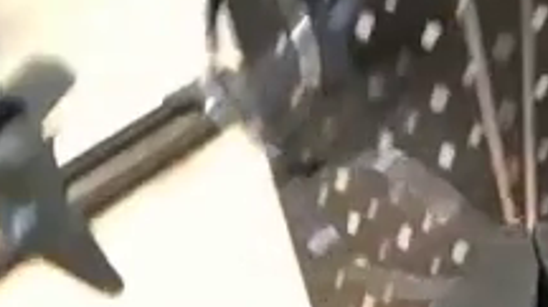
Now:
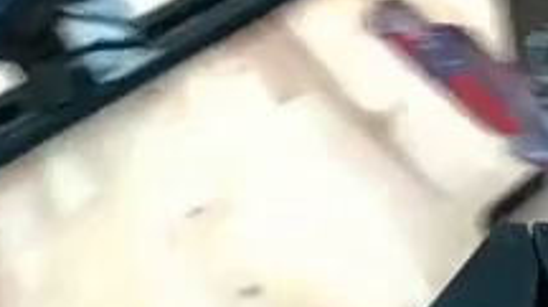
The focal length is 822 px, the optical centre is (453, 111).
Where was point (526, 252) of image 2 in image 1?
on the gripper
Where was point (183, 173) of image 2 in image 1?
out of view
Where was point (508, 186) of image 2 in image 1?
out of view
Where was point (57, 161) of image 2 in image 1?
out of view
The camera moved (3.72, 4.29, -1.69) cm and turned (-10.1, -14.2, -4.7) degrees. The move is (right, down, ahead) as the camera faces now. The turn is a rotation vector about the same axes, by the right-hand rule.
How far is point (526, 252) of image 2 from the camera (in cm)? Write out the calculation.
Match in image 1: it moves with the camera, so can't triangulate
Depth by eye ≈ 9.4 cm
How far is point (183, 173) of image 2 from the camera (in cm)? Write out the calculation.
Match in image 1: out of view, so can't triangulate
Depth by eye ≈ 63.5 cm
